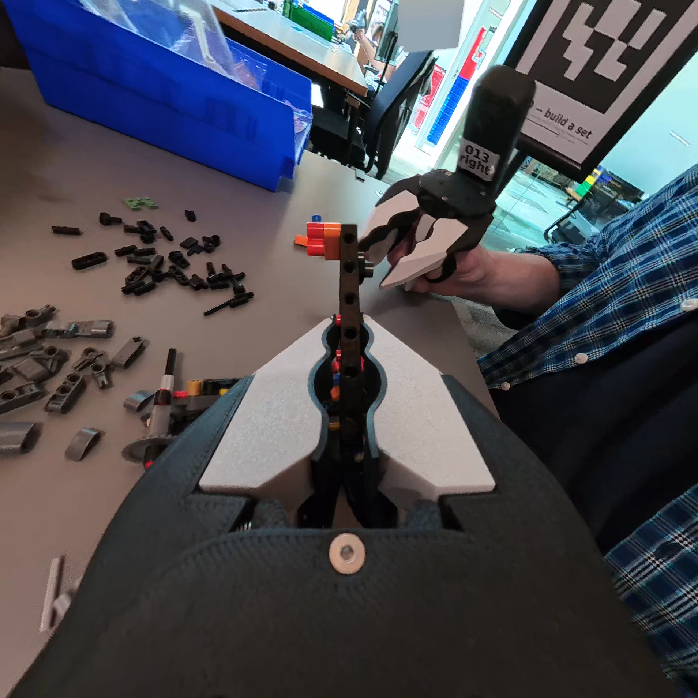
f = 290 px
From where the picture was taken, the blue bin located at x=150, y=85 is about 319 millimeters away.
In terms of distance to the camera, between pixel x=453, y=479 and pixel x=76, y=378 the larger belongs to pixel x=76, y=378.
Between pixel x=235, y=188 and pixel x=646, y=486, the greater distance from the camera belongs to pixel x=235, y=188.
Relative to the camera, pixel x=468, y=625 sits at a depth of 42 millimeters.
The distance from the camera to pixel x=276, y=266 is 309 millimeters.
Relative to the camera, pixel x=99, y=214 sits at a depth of 262 millimeters.
